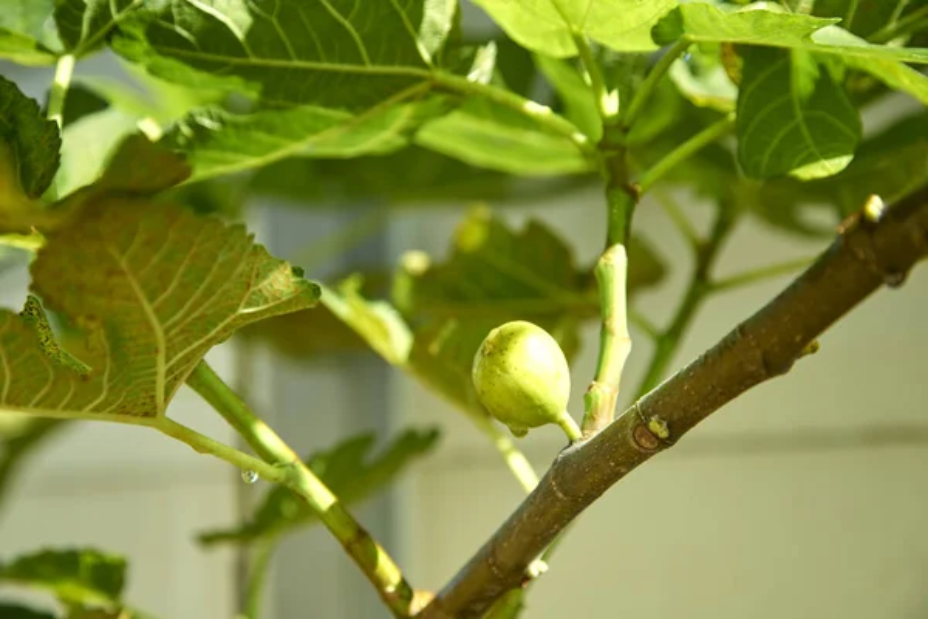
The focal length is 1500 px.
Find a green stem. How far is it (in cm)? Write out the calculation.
Pixel: (608, 341)
Endpoints: (594, 434), (619, 243)
Apparent size = √((619 − 594)² + (434 − 243)²) = 193 px
True size ≈ 5.0 cm
Distance = focal length × true size ÷ apparent size = 1500 × 5.0 ÷ 193 = 38.9 cm
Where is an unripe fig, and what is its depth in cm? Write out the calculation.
Pixel: (523, 378)
Endpoints: (494, 330), (571, 440)
Apparent size = √((571 − 494)² + (440 − 330)²) = 134 px
True size ≈ 3.4 cm
Distance = focal length × true size ÷ apparent size = 1500 × 3.4 ÷ 134 = 38.1 cm
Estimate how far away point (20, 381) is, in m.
0.389
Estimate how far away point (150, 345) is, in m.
0.384
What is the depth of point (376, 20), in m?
0.434
